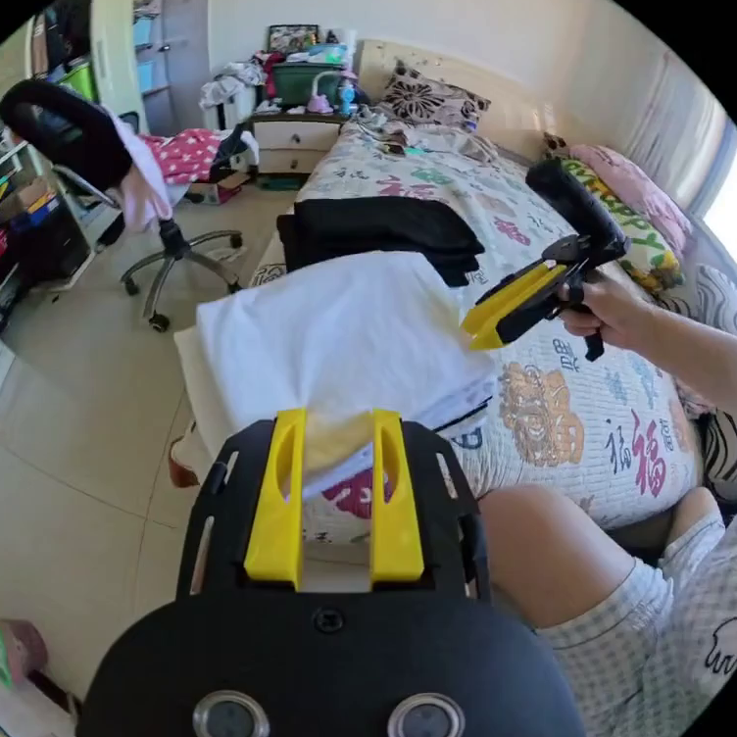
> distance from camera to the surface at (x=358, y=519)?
It's roughly 0.352 m from the lens.
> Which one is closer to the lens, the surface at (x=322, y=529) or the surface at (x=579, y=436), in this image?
The closer one is the surface at (x=322, y=529).
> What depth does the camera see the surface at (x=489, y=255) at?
It's about 0.724 m away.
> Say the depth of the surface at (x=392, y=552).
Close to 0.061 m.
